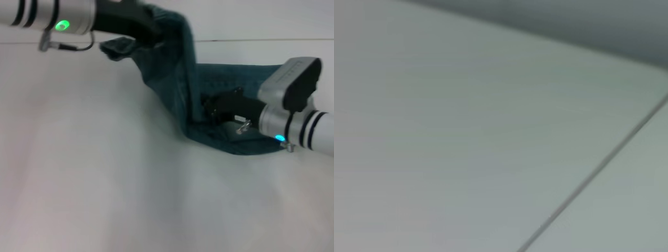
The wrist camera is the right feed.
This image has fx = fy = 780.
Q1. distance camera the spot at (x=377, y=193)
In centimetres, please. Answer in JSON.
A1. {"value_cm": 65.7}

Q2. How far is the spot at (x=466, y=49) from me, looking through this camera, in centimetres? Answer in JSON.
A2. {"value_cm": 87.3}

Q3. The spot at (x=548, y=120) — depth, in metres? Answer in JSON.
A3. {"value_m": 0.741}

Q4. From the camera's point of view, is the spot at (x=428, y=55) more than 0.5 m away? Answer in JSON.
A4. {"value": true}

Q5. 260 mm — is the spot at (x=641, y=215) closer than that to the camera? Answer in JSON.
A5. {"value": false}

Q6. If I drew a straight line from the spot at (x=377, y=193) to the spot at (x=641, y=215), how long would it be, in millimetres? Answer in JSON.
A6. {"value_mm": 217}

